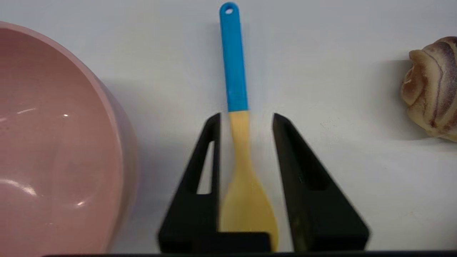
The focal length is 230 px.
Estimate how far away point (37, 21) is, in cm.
19.2
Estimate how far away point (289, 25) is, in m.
0.190
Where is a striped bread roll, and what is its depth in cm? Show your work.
Position in the image: (429, 86)
Opposite edges: (429, 45), (429, 135)
Apparent span = 135 − 45 = 90 px
True span ≈ 6.2 cm
Distance from the camera = focal length × true span ÷ apparent span = 230 × 6.2 ÷ 90 = 15.8 cm
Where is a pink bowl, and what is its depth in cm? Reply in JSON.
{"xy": [69, 141], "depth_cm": 16.7}
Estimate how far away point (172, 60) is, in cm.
18.7
